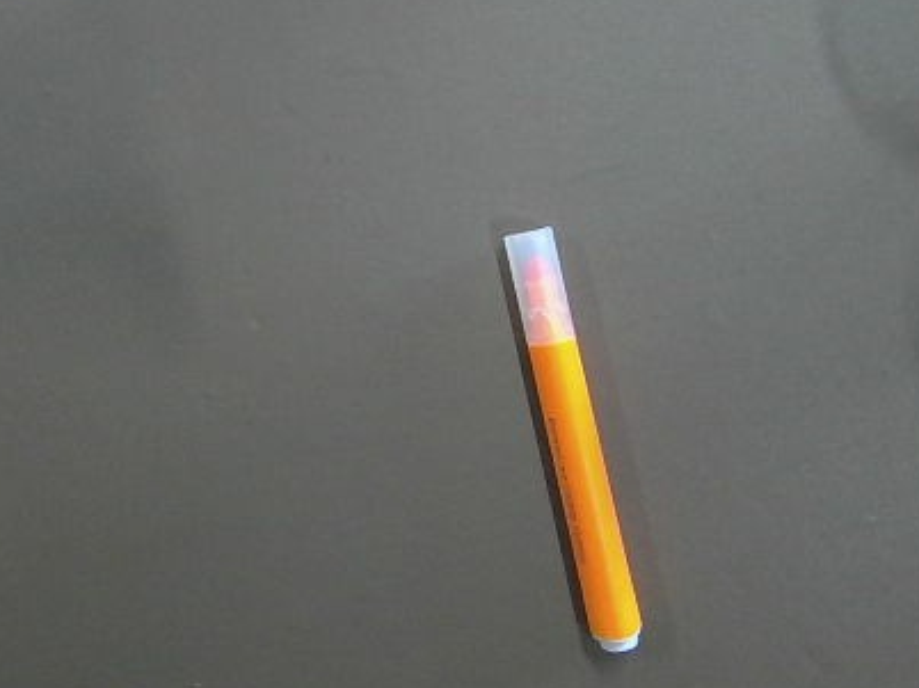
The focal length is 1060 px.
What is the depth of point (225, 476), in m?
0.344
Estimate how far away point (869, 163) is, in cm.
34.1
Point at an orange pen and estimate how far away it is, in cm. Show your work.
Pixel: (586, 497)
Edge pixels: (525, 231), (621, 650)
Apparent size = √((621 - 525)² + (650 - 231)²) = 430 px
Physical size ≈ 13.2 cm
Distance from the camera = focal length × physical size / apparent size = 1060 × 13.2 / 430 = 32.5 cm
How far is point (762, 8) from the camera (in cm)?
34.4
